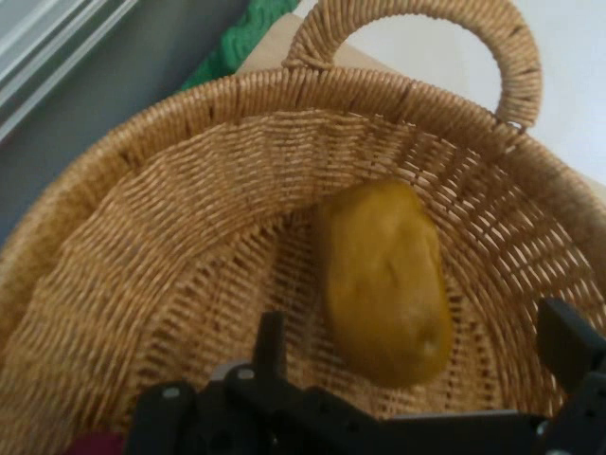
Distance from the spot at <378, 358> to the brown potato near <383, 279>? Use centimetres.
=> 3.5 centimetres
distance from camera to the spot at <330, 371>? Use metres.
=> 0.277 metres
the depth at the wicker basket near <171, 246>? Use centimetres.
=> 27.4 centimetres
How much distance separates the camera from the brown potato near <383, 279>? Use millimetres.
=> 252 millimetres
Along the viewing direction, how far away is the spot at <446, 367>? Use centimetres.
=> 28.3 centimetres
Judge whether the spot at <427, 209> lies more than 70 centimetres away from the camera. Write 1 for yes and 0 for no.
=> 0
